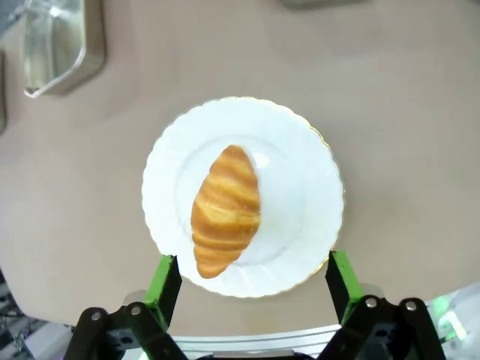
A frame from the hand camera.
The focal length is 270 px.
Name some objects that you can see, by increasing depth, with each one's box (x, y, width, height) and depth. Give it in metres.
1. golden brown croissant: [191, 145, 69, 133]; 0.251 m
2. white plate: [142, 98, 202, 200]; 0.269 m
3. metal container: [22, 0, 83, 98]; 0.301 m

